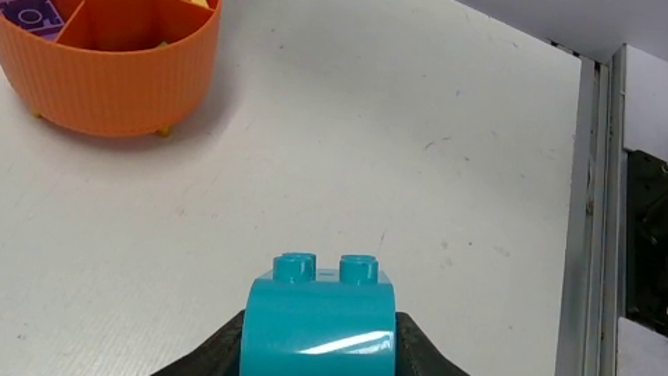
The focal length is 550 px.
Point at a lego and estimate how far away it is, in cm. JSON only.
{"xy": [319, 325], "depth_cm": 11.5}
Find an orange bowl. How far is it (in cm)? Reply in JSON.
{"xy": [86, 87], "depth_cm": 33.3}
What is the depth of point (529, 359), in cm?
40.5
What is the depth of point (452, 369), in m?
0.100
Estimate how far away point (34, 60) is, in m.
0.322
